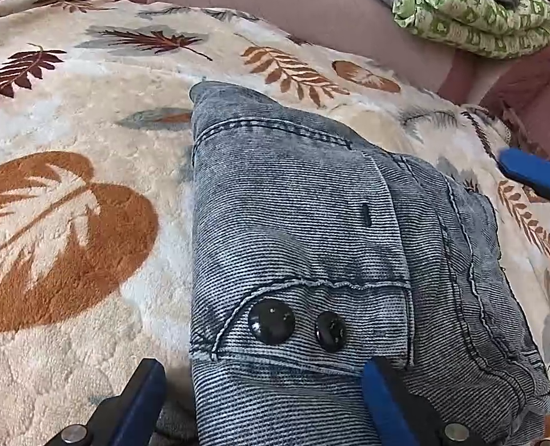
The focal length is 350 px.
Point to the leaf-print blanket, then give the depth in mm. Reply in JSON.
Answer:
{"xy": [5, 235], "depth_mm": 126}

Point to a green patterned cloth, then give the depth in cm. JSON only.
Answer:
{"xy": [462, 7], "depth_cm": 46.8}

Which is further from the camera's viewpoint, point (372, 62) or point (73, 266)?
point (372, 62)

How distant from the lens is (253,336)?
9.9 centimetres

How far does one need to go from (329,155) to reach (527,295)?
9.74 inches

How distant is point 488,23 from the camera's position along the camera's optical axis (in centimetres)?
50.1

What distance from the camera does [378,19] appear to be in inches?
22.50

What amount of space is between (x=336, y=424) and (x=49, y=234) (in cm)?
14.2

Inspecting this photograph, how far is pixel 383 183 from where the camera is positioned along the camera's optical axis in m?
0.160

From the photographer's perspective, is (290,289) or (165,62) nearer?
(290,289)

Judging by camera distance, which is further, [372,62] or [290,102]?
[372,62]

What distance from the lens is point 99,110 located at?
0.711ft

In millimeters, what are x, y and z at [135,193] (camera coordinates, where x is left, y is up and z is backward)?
(73, 17, -175)

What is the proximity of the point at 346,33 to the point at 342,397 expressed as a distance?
2.152 feet

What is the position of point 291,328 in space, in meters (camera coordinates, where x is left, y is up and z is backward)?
(-0.005, -0.032, -0.103)

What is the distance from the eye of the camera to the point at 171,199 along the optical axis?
182 millimetres

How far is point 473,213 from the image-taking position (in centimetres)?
21.2

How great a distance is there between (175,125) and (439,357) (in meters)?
0.213

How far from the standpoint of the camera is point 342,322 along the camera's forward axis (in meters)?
0.112
